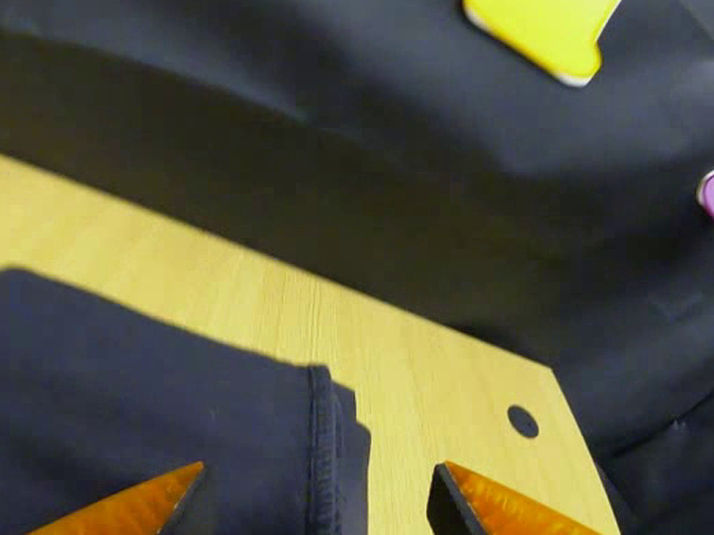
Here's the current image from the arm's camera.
Operator: Which is closer to where the photo was taken from, pixel (x=516, y=268) or pixel (x=647, y=62)?
[A] pixel (x=516, y=268)
[B] pixel (x=647, y=62)
Robot: B
Operator: In this image, is pixel (x=688, y=226) over 30in away from the camera?
[A] No
[B] Yes
Robot: A
Operator: Kindly provide the distance between pixel (x=688, y=226) and the black cloth wall at (x=354, y=142).
[A] 10.3in
[B] 15.7in
Robot: B
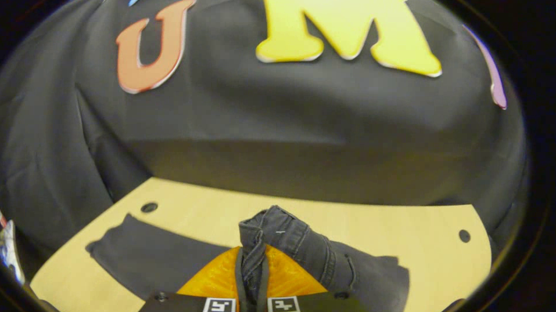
Operator: Which is closer to where the photo was taken from, pixel (x=151, y=181) or pixel (x=199, y=222)?
[A] pixel (x=151, y=181)
[B] pixel (x=199, y=222)
Robot: B
Operator: In this image, is pixel (x=194, y=123) over 9in away from the camera?
[A] Yes
[B] No
Robot: A
Operator: Kindly provide the distance between pixel (x=280, y=175) and pixel (x=167, y=112).
[A] 9.0in
[B] 13.3in
Robot: B
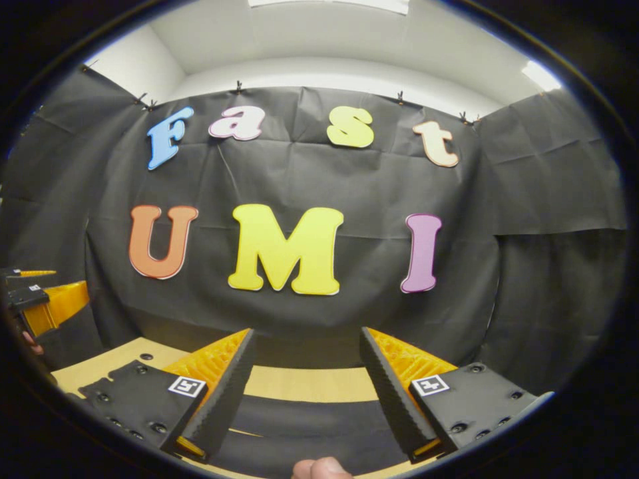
Operator: Which is closer to where the photo was taken from, pixel (x=173, y=144) or pixel (x=442, y=144)?
[A] pixel (x=442, y=144)
[B] pixel (x=173, y=144)
Robot: B
Operator: In this image, is pixel (x=262, y=83) over 100in away from the camera?
[A] No
[B] Yes
Robot: A
Operator: Kindly provide the distance between pixel (x=187, y=319) and pixel (x=452, y=283).
[A] 42.4in
[B] 70.1in
Robot: A
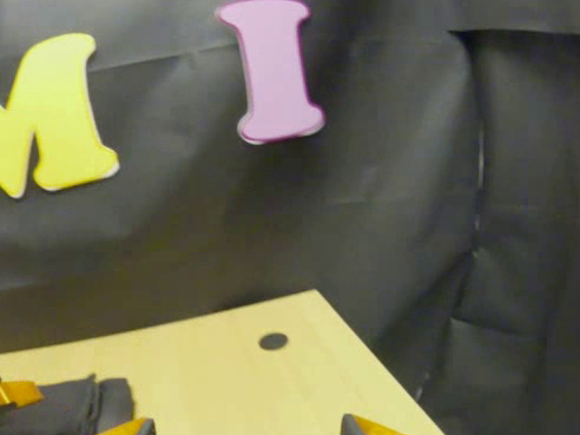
Operator: Which is closer to where the photo was taken from, the jeans at (x=57, y=415) or pixel (x=514, y=274)?
[A] the jeans at (x=57, y=415)
[B] pixel (x=514, y=274)
Robot: A
Operator: In this image, is pixel (x=376, y=2) over 11in away from the camera?
[A] Yes
[B] No
Robot: A
Operator: Kindly provide the distance between the jeans at (x=57, y=415) and pixel (x=514, y=274).
[A] 74.1in
[B] 143.7in
[C] 38.2in
[D] 19.7in
Robot: C
